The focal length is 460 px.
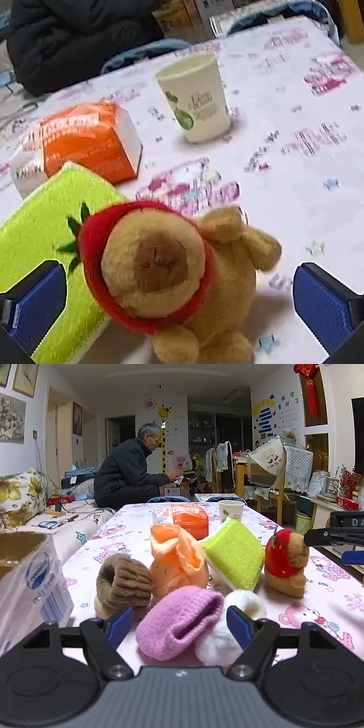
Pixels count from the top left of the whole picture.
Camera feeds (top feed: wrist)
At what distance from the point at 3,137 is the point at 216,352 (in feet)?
3.31

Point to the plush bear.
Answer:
[172,276]

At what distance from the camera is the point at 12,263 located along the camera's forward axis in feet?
0.64

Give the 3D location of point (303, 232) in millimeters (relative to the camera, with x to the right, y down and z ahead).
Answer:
(74, 31, 274)

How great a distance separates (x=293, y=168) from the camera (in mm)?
344

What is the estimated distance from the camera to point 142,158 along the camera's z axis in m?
0.45

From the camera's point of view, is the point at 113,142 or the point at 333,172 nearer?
the point at 333,172

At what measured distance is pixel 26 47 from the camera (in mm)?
1306

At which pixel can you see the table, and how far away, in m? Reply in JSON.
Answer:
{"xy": [361, 163], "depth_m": 0.318}

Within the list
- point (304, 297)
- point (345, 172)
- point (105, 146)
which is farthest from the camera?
point (105, 146)

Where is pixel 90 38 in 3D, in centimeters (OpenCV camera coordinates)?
(-26.3, -41.3, 126.5)

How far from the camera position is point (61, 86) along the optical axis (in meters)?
1.34

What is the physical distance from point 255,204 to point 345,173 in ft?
0.22

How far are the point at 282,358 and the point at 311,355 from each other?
0.042 ft

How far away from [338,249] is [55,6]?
1218 millimetres

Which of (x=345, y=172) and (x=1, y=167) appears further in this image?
(x=1, y=167)

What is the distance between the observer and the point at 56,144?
0.38m

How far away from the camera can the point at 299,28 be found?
697mm

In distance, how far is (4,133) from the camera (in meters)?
1.09
